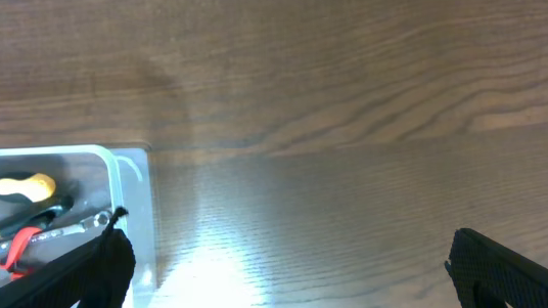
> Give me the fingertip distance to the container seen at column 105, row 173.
319 mm.
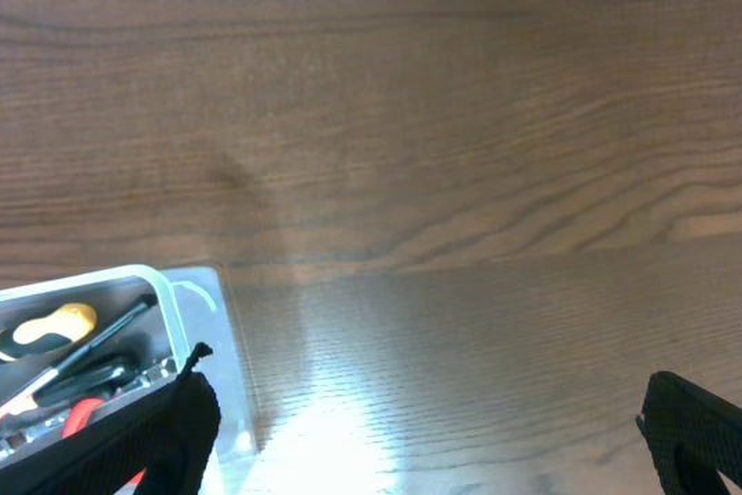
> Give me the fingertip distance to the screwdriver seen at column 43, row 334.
351 mm.
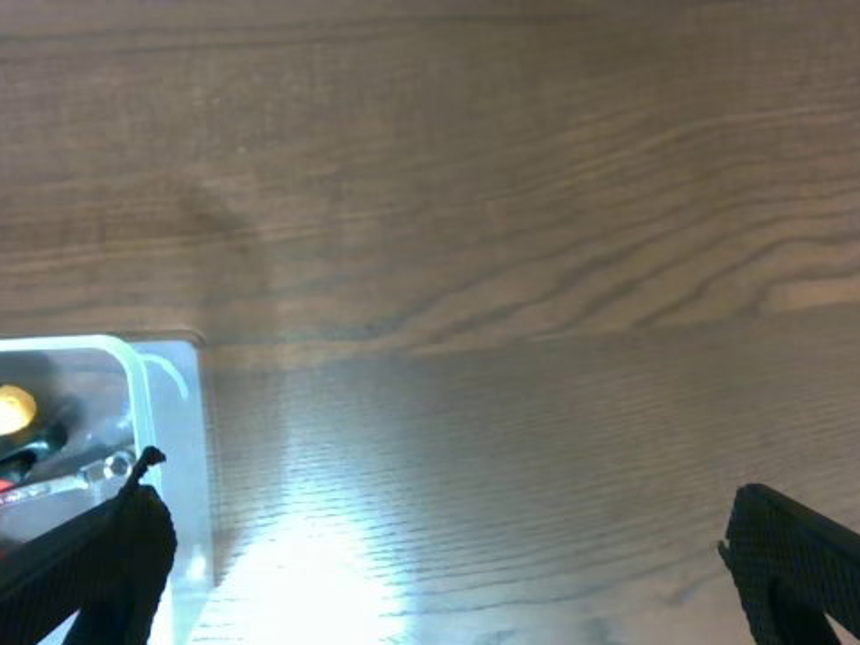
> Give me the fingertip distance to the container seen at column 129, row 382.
317 mm.
